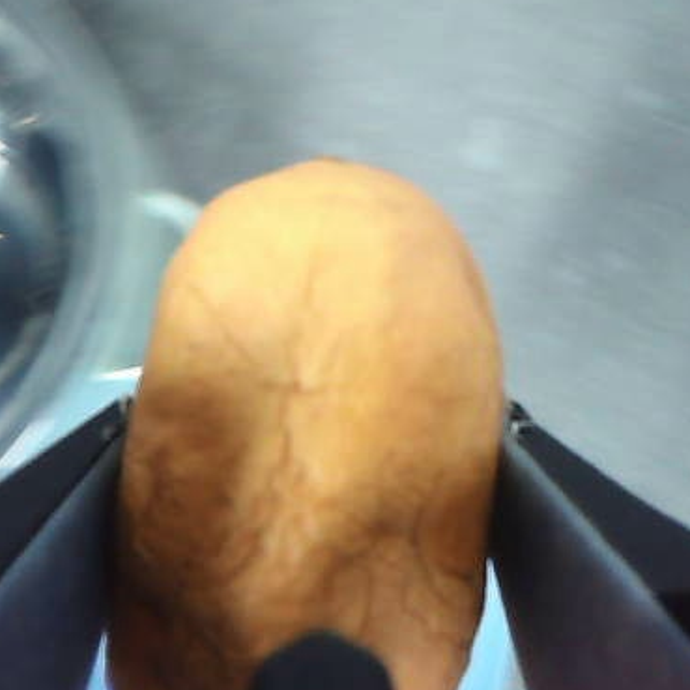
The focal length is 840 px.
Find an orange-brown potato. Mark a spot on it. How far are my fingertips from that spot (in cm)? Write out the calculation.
Where the fingertips would meet: pixel (307, 418), depth ≈ 13.4 cm
Orange-brown potato: pixel (316, 421), depth ≈ 9.7 cm
Ahead = object depth − fingertip depth = 9.7 − 13.4 = -3.7 cm
Right of the fingertips ≈ 0.1 cm
Down from the fingertips ≈ -0.7 cm
Total distance = √(ahead² + right² + down²) = √((-3.7)² + 0.1² + (-0.7)²) = 3.8 cm
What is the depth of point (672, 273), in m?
0.424
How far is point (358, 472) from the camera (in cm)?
9.5
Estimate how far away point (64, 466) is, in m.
0.103
